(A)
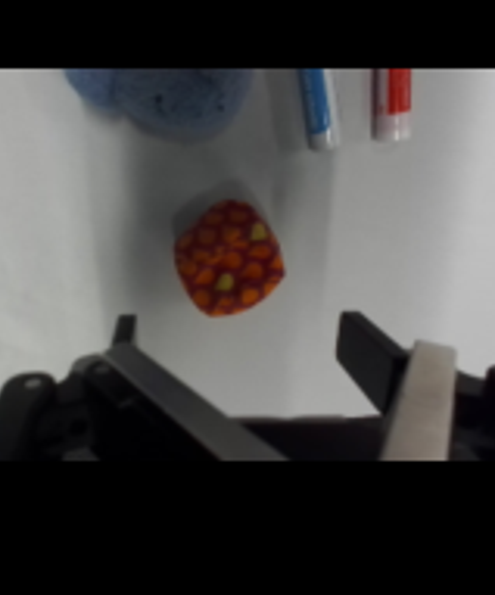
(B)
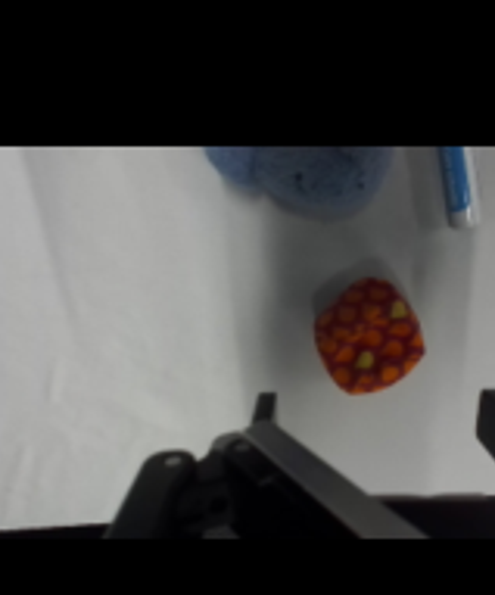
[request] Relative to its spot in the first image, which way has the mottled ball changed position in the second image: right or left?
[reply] Right
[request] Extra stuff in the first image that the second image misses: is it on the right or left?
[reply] Right
